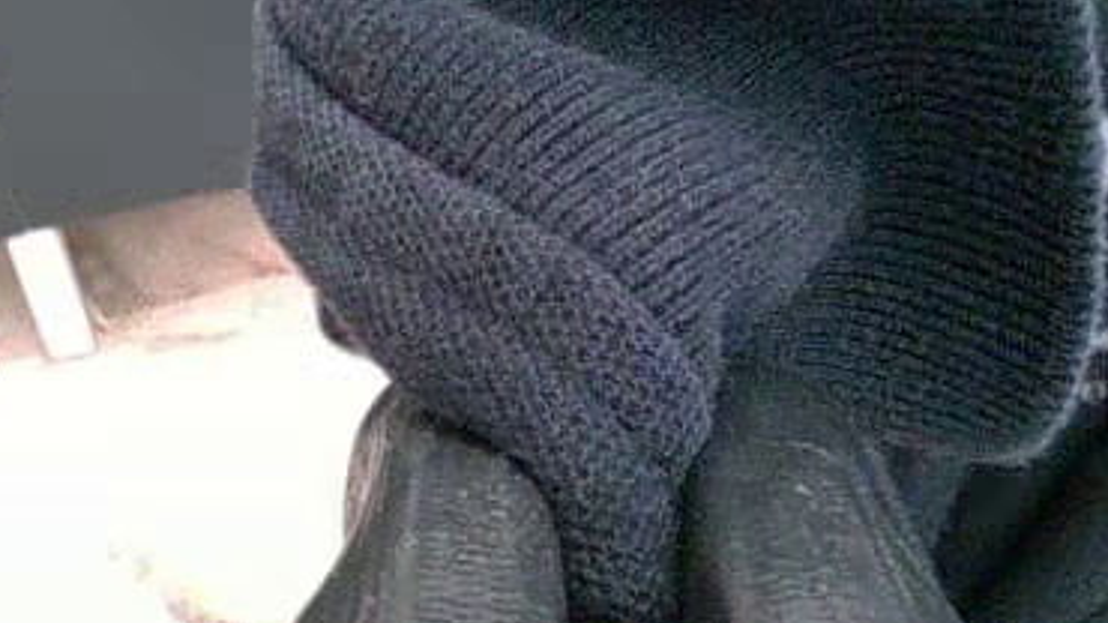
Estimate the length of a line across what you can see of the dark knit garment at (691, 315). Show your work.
Physical size ~ 4.8 cm
Endpoints: (428, 405), (1097, 177)
Size in the image = sqrt((1097 - 428)**2 + (405 - 177)**2) = 707 px
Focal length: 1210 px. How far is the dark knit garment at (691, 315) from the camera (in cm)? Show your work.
Depth = focal length * physical size / size in the image = 1210 * 4.8 / 707 = 8.2 cm
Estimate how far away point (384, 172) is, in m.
0.08
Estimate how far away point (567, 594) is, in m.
0.07
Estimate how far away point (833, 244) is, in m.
0.09
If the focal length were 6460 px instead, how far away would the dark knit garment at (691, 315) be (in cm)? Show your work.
Depth = focal length * physical size / size in the image = 6460 * 4.8 / 707 = 43.9 cm
